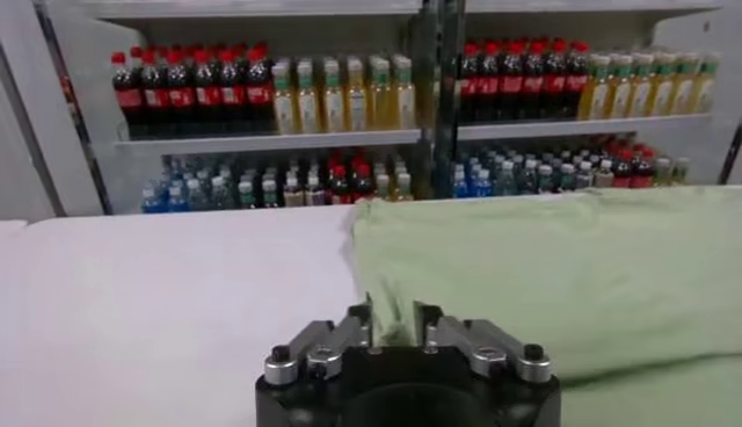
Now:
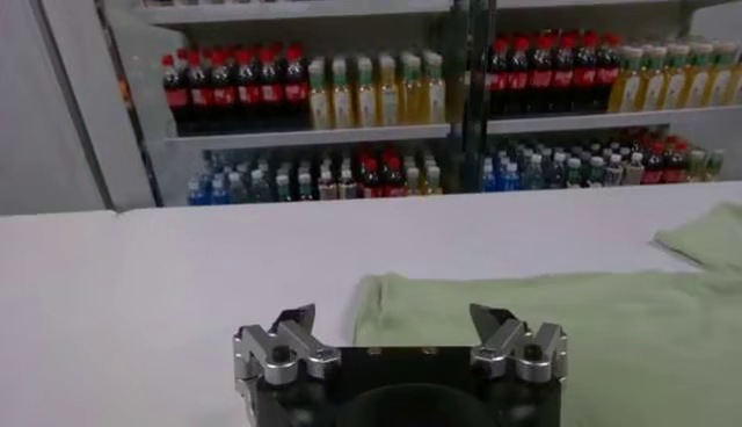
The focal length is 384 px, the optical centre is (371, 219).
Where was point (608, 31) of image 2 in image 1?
[576, 39]
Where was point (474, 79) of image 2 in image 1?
[444, 84]
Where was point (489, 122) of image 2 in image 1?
[460, 128]
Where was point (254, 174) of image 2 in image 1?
[215, 181]
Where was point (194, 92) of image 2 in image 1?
[147, 92]
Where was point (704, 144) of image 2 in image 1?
[669, 152]
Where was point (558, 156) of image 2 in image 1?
[529, 163]
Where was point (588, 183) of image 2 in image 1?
[559, 190]
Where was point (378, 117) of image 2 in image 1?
[346, 122]
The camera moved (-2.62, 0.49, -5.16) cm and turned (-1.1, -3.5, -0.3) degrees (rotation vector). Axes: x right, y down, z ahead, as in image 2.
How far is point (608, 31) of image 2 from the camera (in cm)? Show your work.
Match in image 1: (576, 39)
Lens distortion: small
With the camera's turn undone = (576, 39) rotated by (1.1, 3.5, 0.3) degrees = (610, 24)
Shift in y = 24 − 31 = -7 px, too small to triangulate
Depth ≈ 142.5 cm
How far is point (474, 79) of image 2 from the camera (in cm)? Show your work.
Match in image 1: (444, 84)
Lens distortion: small
With the camera's turn undone = (444, 84) rotated by (1.1, 3.5, 0.3) degrees = (470, 74)
Shift in y = 74 − 79 = -5 px, too small to triangulate
Depth ≈ 106.4 cm
